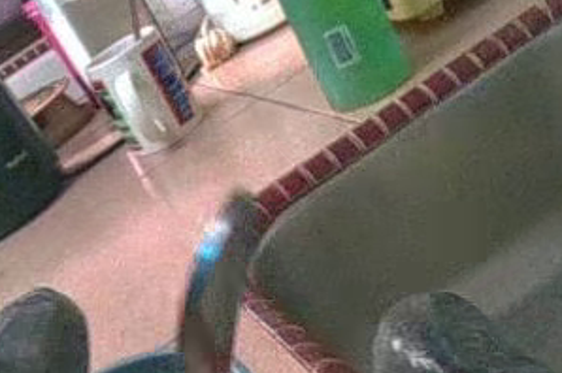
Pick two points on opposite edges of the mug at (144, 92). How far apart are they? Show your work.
True span ≈ 6.6 cm
Opposite edges: (116, 110), (178, 71)
Span in pixels = sqrt((178 - 116)^2 + (110 - 71)^2) = 73 px
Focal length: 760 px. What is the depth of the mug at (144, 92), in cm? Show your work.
Depth = focal length * true span / span in pixels = 760 * 6.6 / 73 = 68.7 cm
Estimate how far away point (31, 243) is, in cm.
67.3
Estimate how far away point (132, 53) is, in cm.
65.5
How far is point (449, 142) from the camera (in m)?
0.495
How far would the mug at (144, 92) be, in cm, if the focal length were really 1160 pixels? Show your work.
Depth = focal length * true span / span in pixels = 1160 * 6.6 / 73 = 104.9 cm
